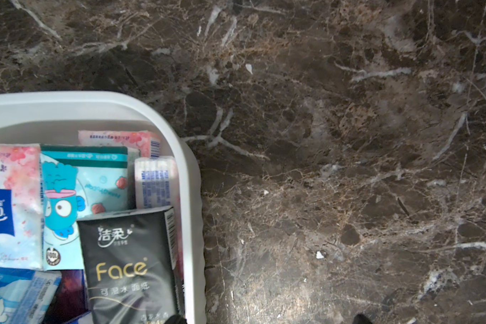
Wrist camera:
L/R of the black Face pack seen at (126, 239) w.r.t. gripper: Left.
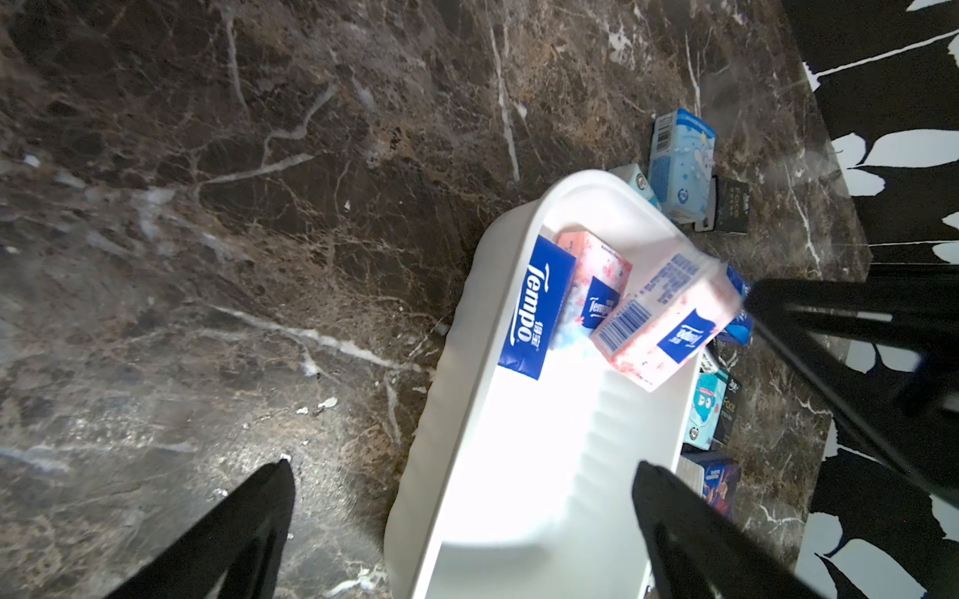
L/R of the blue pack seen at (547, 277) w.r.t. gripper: Right.
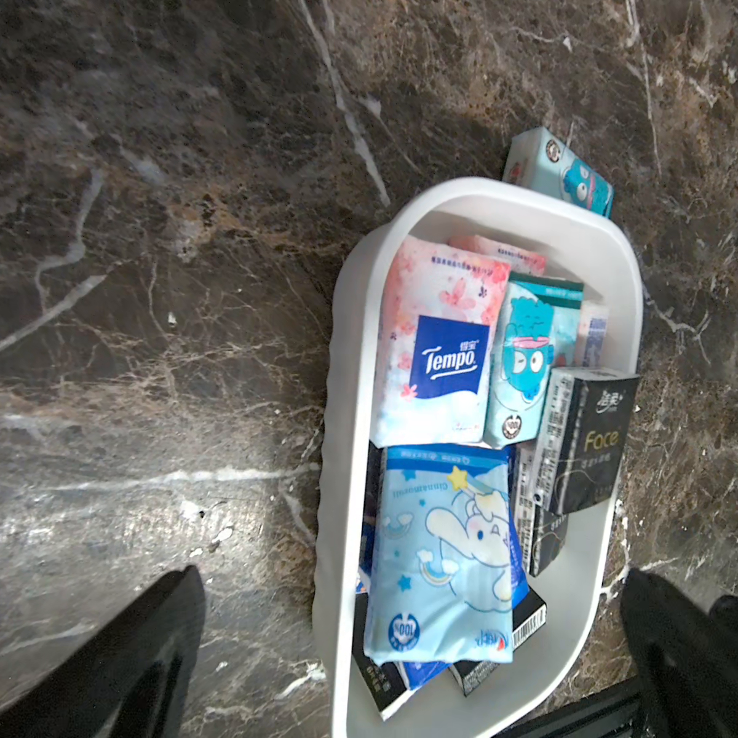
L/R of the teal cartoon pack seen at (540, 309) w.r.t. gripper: Right.
